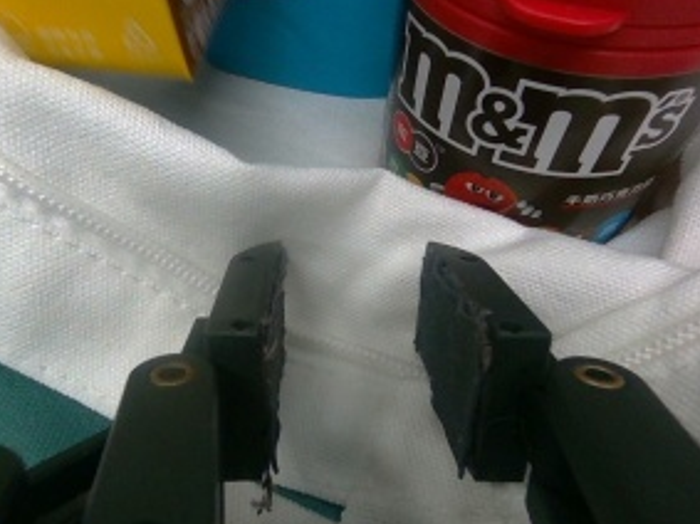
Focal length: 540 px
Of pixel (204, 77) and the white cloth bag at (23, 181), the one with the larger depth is pixel (204, 77).
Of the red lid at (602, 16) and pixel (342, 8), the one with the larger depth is pixel (342, 8).
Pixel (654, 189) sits 12.3 centimetres from the camera.
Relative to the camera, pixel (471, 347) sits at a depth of 7.3 centimetres.
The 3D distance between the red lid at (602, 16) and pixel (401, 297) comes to 5.1 centimetres.
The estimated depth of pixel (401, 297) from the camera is 9.5 centimetres.
